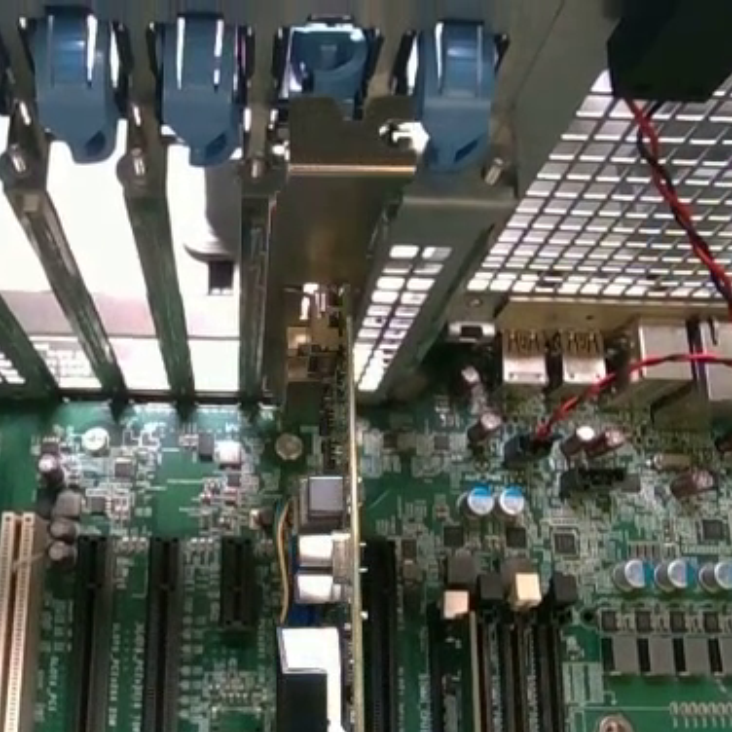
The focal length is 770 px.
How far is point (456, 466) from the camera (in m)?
0.23
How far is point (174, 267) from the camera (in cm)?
15.8
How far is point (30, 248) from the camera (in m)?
0.15
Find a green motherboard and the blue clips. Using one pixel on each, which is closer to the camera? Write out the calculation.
Green motherboard: at (647, 586), depth ~ 22.5 cm
Blue clips: at (201, 80), depth ~ 11.6 cm
Depths: 11.6 < 22.5
Closer: blue clips
